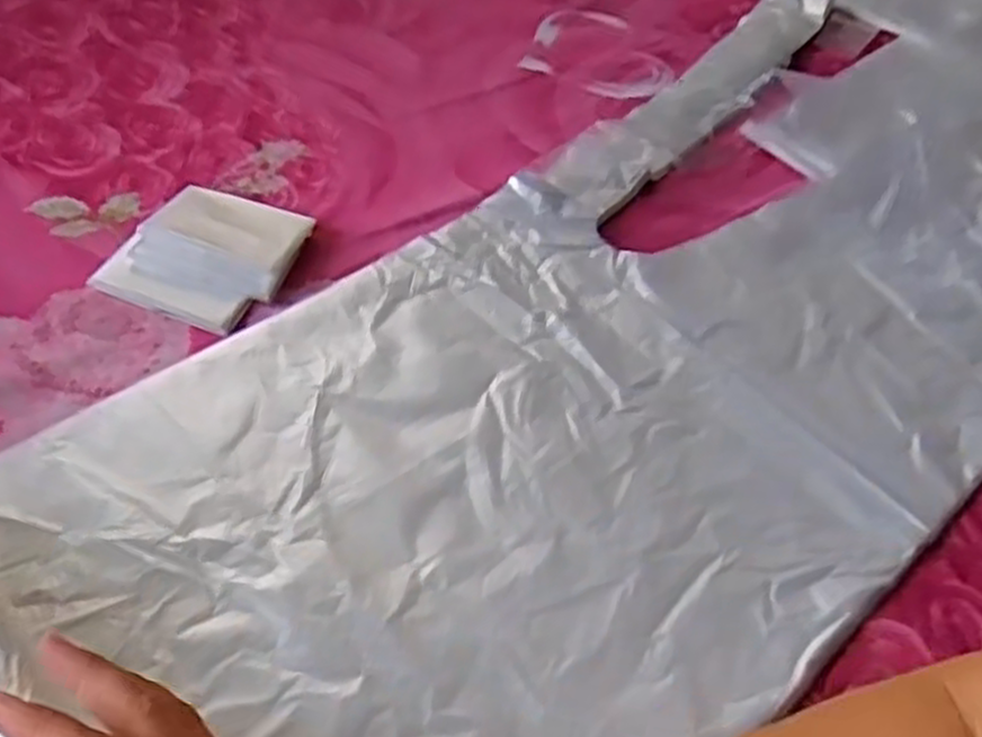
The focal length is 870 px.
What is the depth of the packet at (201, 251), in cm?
50.5
